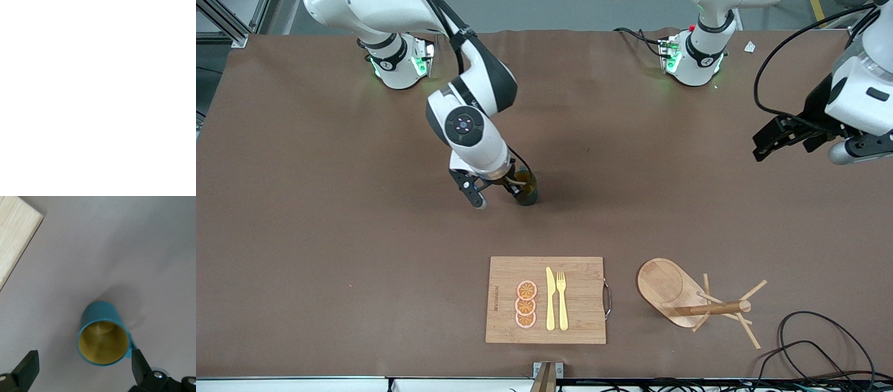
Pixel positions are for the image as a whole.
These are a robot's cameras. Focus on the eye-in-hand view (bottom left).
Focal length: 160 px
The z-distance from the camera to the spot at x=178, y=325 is 33.6 centimeters.
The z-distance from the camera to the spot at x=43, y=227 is 27.8 centimeters.
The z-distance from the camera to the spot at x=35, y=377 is 14.0 centimeters.
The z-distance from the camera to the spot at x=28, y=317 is 32.0 centimeters.
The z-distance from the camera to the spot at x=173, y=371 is 36.6 centimeters.
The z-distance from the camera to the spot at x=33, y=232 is 27.1 centimeters.
